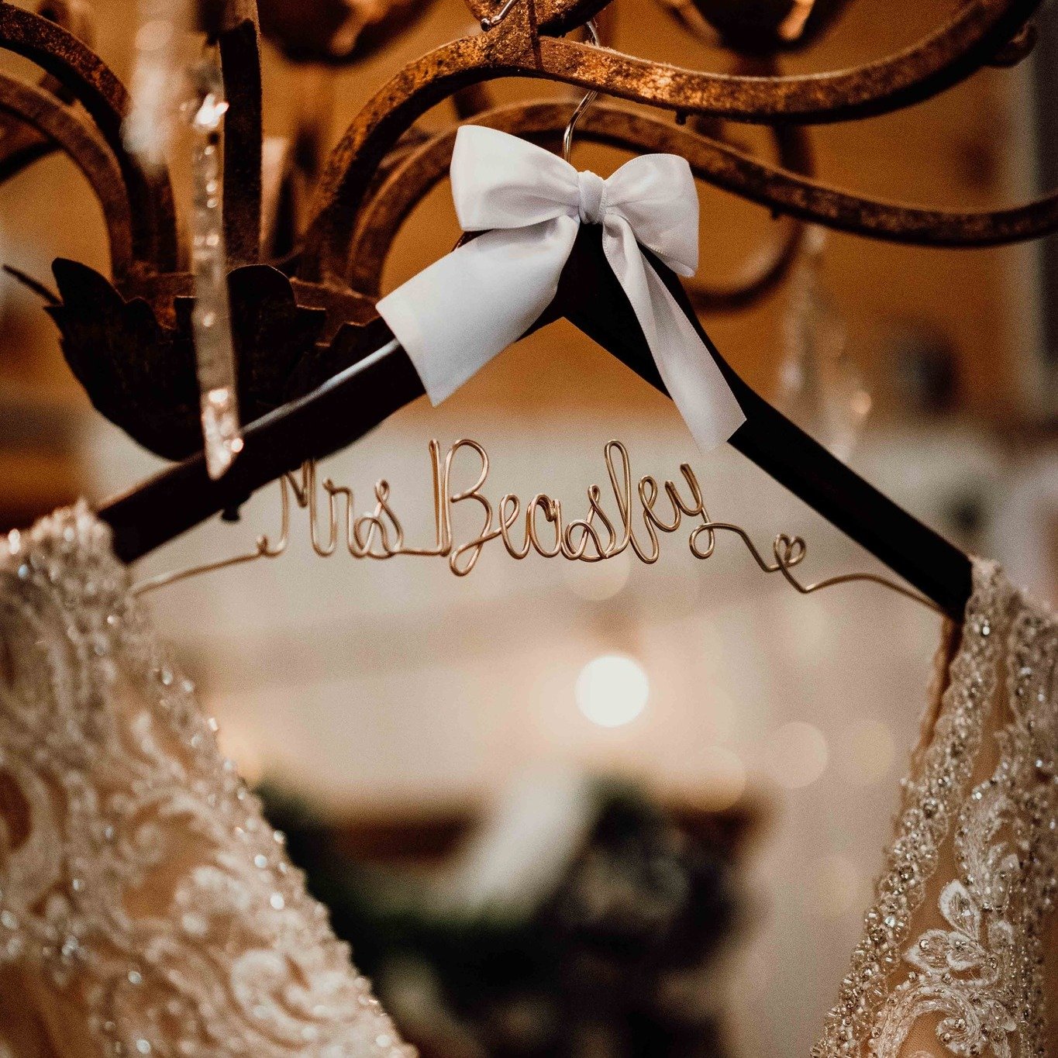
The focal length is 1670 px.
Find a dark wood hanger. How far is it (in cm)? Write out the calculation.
Pixel: (613, 333)
Edge pixels: (105, 504), (968, 562)
Span in the image = √((968 - 105)² + (562 - 504)²) = 865 px
True span ≈ 35.4 cm
Depth = focal length · true span / span in the image = 1670 · 35.4 / 865 = 68.3 cm
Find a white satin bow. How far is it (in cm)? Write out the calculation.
Pixel: (536, 258)
Edge pixels: (441, 258), (708, 350)
Span in the image = √((708 - 441)² + (350 - 258)²) = 282 px
True span ≈ 11.1 cm
Depth = focal length · true span / span in the image = 1670 · 11.1 / 282 = 65.7 cm
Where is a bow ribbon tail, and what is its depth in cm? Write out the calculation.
Pixel: (673, 344)
Edge pixels: (608, 219), (726, 439)
Span in the image = √((726 - 608)² + (439 - 219)²) = 250 px
True span ≈ 10.2 cm
Depth = focal length · true span / span in the image = 1670 · 10.2 / 250 = 68.1 cm
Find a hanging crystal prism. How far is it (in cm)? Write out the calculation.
Pixel: (213, 270)
Edge pixels: (206, 51), (219, 476)
Span in the image = √((219 - 206)² + (476 - 51)²) = 425 px
True span ≈ 14.7 cm
Depth = focal length · true span / span in the image = 1670 · 14.7 / 425 = 57.8 cm
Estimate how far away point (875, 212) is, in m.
0.763
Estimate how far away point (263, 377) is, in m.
0.678
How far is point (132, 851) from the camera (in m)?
0.617
